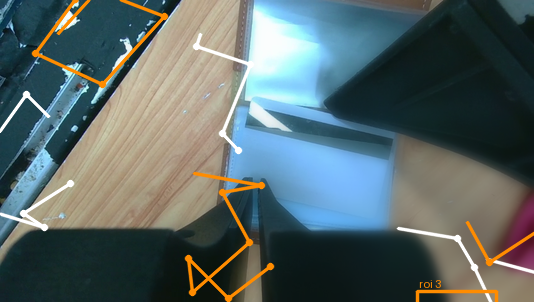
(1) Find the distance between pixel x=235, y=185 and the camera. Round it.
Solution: About 0.16 m
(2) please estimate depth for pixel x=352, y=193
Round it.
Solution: About 0.16 m
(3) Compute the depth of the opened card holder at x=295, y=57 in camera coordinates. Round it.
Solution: About 0.15 m
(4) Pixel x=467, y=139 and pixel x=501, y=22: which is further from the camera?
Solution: Pixel x=467, y=139
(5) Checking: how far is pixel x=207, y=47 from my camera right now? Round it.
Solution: About 0.16 m
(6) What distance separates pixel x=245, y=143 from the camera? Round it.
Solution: About 0.15 m
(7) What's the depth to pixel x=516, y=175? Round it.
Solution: About 0.10 m
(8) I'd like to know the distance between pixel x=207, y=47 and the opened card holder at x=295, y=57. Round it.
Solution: About 0.05 m
